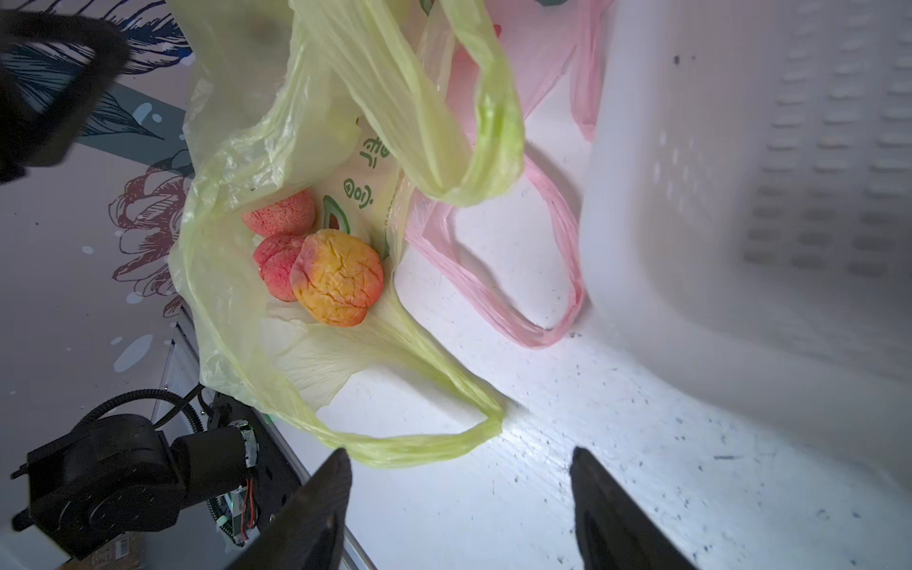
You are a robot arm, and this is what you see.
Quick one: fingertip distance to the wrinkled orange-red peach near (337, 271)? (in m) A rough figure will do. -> 0.18 meters
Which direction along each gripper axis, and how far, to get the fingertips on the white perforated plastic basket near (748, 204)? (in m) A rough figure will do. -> right 0.13 meters / up 0.05 meters / forward 0.09 meters
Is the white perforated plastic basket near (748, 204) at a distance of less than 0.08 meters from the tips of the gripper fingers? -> no
